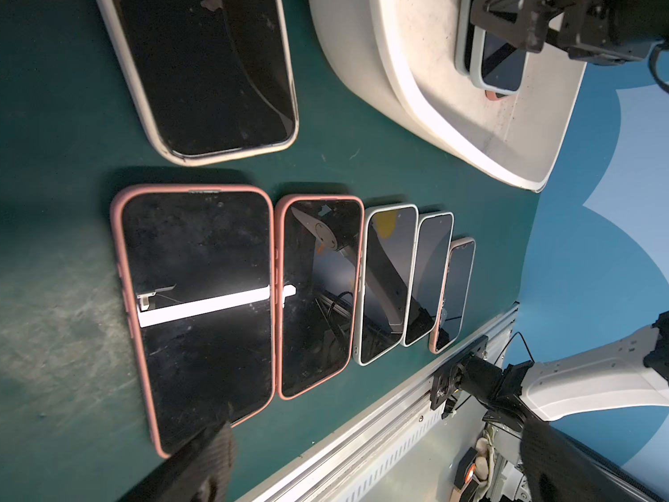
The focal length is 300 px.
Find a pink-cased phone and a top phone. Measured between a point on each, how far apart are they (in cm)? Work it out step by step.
Pink-cased phone: pixel (158, 187), depth: about 13.7 cm
Top phone: pixel (196, 30), depth: about 13.2 cm
Difference in the image plane: about 6.7 cm
Depth difference = 13.7 - 13.2 = 0.5 cm
Distance = sqrt(difference in the image plane^2 + depth difference^2) = sqrt(6.7^2 + 0.5^2) = 6.7 cm
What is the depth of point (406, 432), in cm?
43.2
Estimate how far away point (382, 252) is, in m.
0.273
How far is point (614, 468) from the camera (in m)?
0.698
